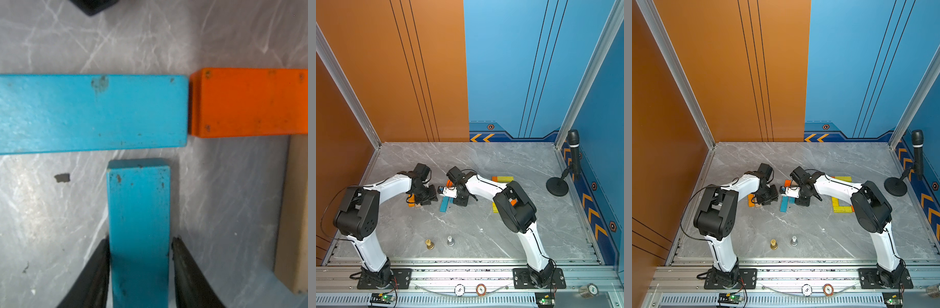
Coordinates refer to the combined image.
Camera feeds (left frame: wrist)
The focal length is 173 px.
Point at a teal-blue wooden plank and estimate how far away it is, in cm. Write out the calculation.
Pixel: (137, 202)
Edge pixels: (108, 233), (169, 233)
Size in the image = 169 - 108 = 61 px
Actual size ≈ 2.9 cm
Distance from the camera = focal length · actual size / size in the image = 173 · 2.9 / 61 = 8.2 cm
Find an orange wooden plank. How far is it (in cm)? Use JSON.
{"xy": [279, 102], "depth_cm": 8.1}
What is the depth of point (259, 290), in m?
0.118
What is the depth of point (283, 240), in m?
0.107
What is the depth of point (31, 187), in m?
0.087
